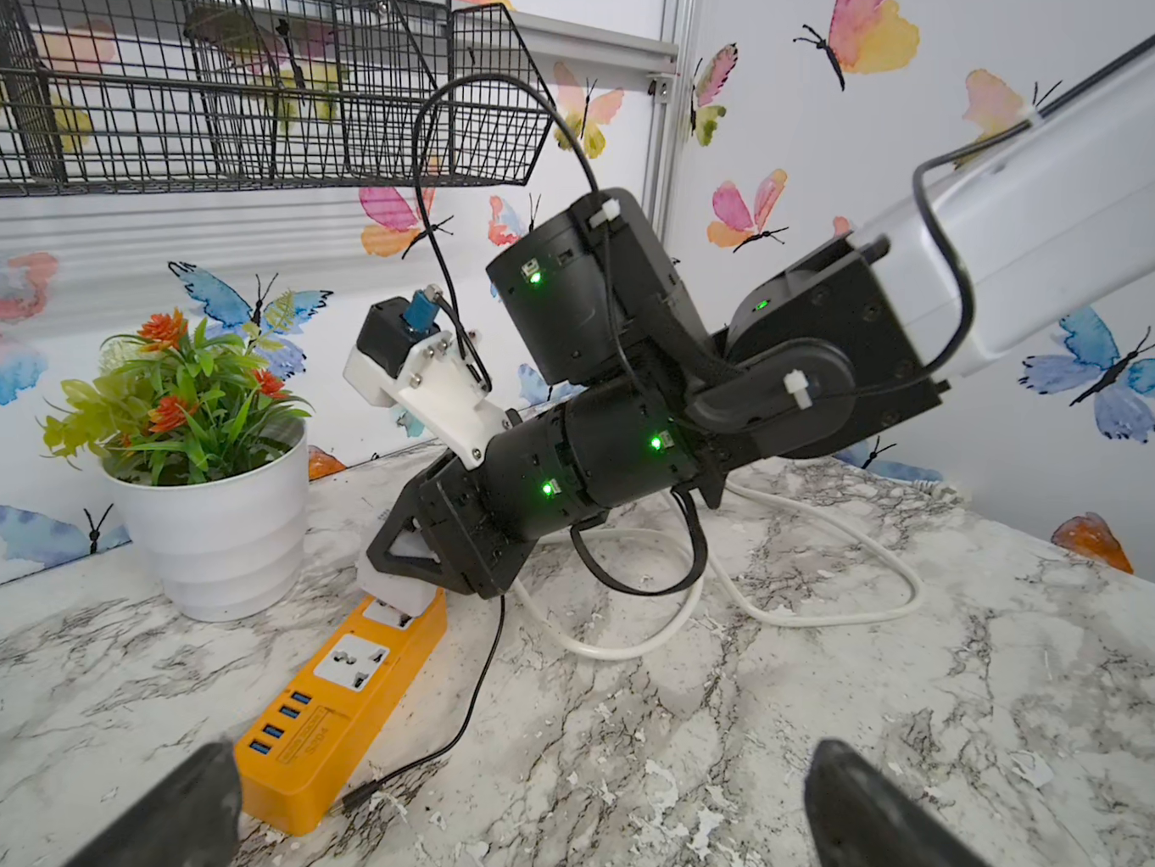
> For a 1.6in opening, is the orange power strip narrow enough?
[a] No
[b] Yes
a
